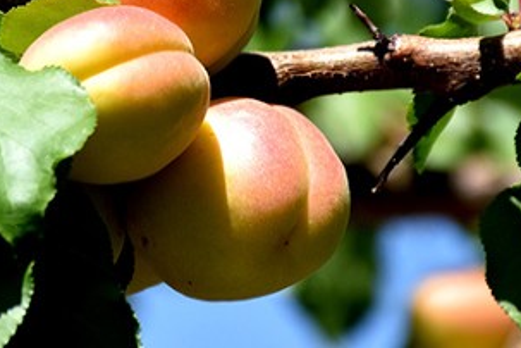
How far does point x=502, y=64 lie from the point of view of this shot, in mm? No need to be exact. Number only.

591

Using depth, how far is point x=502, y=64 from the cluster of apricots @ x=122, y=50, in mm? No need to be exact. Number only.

107

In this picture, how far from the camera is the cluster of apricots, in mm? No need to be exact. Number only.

530

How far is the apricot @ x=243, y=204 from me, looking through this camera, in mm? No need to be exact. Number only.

556

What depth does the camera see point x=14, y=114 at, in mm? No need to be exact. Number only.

510

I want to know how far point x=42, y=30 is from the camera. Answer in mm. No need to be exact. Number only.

554

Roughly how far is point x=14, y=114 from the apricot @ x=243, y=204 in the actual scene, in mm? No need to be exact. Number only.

69

